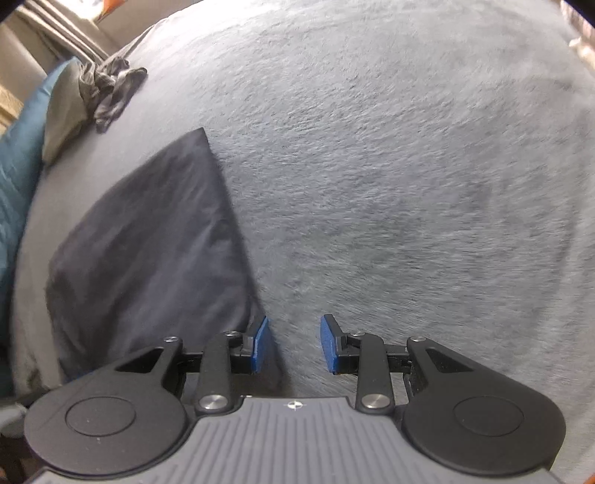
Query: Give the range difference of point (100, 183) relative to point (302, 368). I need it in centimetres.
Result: 14.7 cm behind.
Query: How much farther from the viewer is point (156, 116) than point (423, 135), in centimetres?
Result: Just about 13.3 cm.
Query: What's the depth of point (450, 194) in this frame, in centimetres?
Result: The depth is 16.7 cm.
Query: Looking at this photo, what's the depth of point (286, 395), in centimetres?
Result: About 17.3 cm from the camera.
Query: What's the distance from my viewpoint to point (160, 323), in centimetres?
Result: Depth: 19.7 cm.
